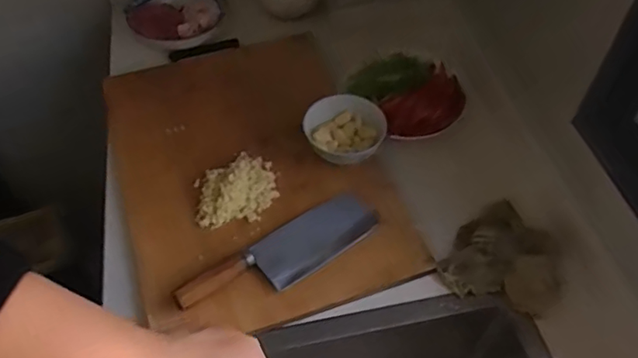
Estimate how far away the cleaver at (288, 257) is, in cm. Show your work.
Edge pixels: (183, 308), (362, 201)
Physical size ≈ 25.4 cm
Apparent size = √((362 - 183)² + (308 - 201)²) = 209 px
Focal length ≈ 560 px
Depth = focal length · physical size / apparent size = 560 · 25.4 / 209 = 68.1 cm
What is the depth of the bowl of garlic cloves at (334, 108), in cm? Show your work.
Edge pixels: (302, 129), (387, 129)
Physical size ≈ 11.9 cm
Apparent size = 387 - 302 = 85 px
Depth = focal length · physical size / apparent size = 560 · 11.9 / 85 = 78.4 cm
